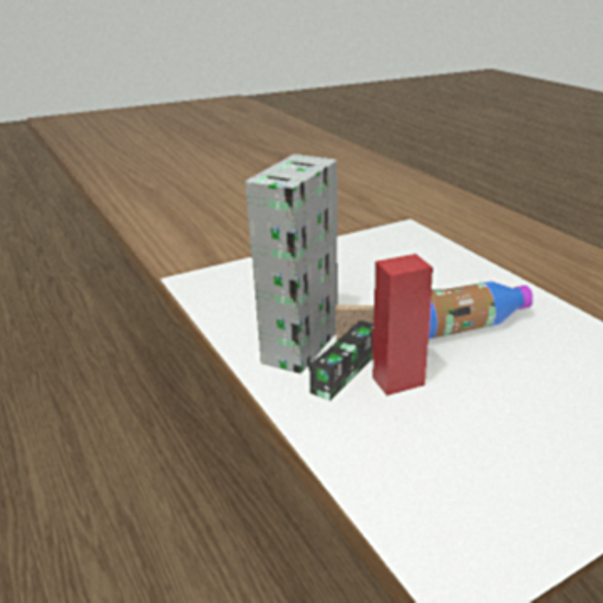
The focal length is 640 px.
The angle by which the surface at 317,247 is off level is 90 degrees.
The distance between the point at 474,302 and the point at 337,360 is 0.192 metres.
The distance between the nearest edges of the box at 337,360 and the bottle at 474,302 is 0.051 metres.
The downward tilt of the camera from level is 29 degrees.
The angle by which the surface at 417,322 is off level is 90 degrees.
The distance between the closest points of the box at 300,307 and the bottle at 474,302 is 0.081 metres.
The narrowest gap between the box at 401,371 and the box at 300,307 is 0.073 metres.
